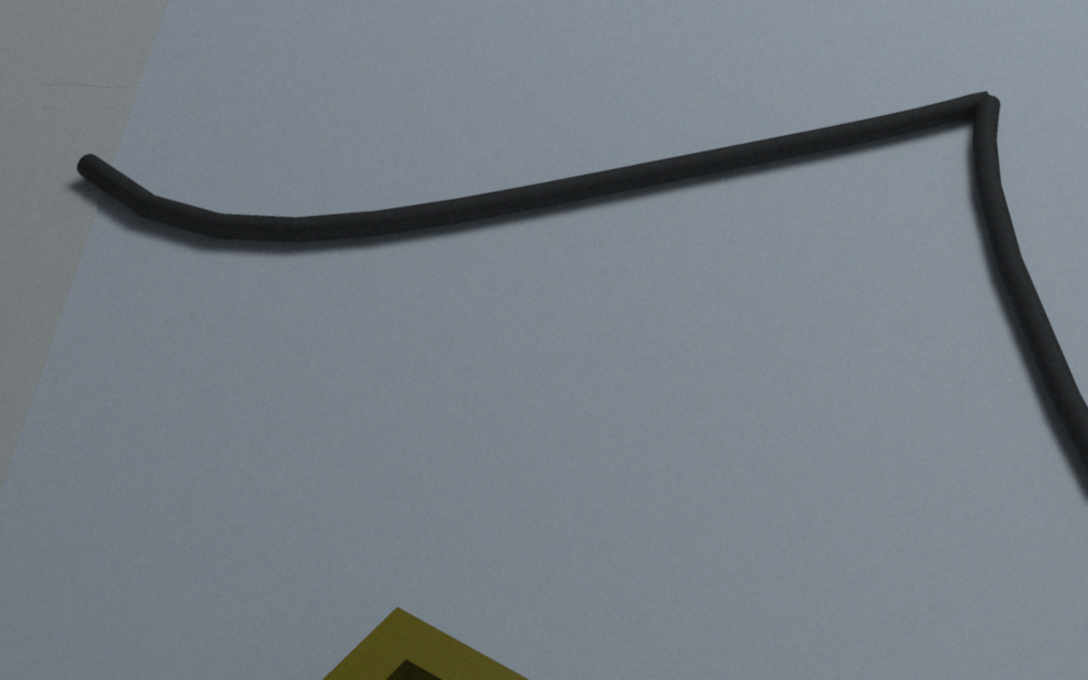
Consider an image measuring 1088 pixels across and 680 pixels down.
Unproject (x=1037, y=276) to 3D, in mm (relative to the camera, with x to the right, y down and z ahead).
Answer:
(95, -12, 337)

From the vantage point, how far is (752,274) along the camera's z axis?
334 millimetres

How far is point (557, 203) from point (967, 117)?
0.319ft

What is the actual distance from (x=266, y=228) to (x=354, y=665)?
121 mm

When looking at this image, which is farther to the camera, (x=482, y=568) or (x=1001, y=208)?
(x=1001, y=208)

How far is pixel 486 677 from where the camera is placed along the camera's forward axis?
0.773 feet

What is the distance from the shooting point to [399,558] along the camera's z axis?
27.3 centimetres

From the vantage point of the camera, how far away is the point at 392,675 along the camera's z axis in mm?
236

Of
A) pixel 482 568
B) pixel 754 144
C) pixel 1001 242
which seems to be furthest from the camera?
pixel 754 144

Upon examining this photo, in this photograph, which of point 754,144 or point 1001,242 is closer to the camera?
point 1001,242

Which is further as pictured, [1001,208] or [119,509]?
[1001,208]

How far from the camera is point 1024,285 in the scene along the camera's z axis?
325 millimetres

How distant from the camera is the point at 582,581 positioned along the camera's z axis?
27.0 cm

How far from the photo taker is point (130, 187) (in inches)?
13.44

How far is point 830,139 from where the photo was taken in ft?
1.200

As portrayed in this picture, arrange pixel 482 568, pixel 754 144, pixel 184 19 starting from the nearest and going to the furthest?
pixel 482 568 → pixel 754 144 → pixel 184 19

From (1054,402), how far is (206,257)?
15.8 cm

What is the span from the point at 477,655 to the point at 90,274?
0.130 m

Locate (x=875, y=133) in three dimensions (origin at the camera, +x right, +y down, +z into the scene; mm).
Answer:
(70, -44, 369)

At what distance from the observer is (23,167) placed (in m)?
0.355

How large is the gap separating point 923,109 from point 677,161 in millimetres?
59

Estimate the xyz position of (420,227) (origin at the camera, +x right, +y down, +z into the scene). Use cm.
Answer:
(-2.4, -2.2, 34.0)
